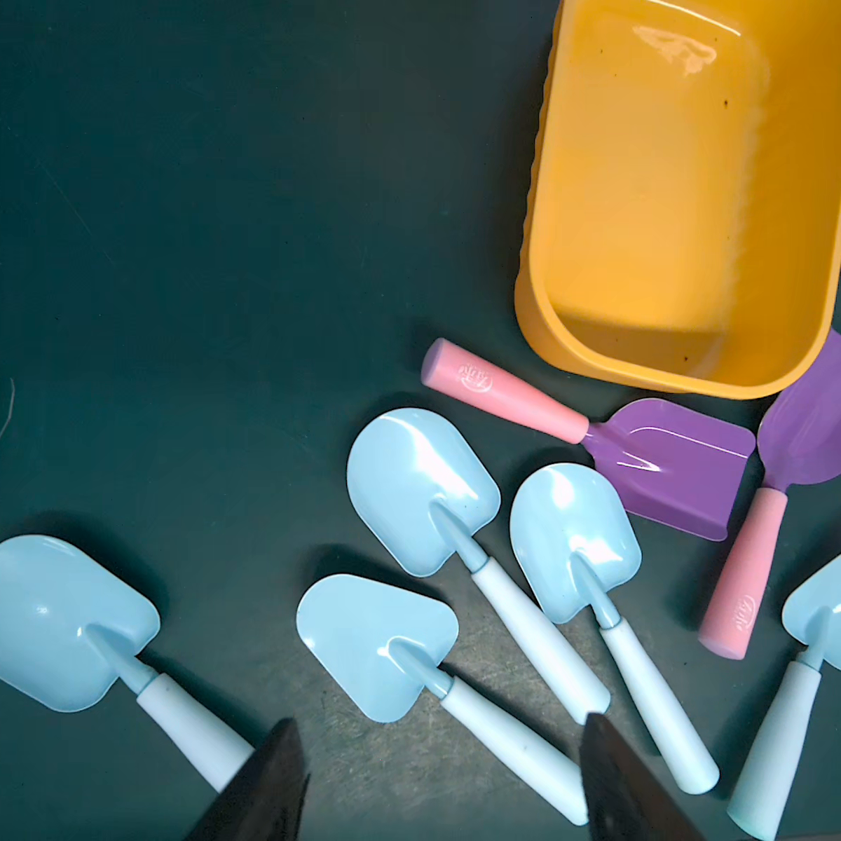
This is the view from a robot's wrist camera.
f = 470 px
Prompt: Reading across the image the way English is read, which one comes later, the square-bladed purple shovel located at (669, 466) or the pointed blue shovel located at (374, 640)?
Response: the square-bladed purple shovel

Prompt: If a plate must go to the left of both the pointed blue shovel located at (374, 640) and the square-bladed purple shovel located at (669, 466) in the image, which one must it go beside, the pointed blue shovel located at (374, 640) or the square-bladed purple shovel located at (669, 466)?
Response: the pointed blue shovel

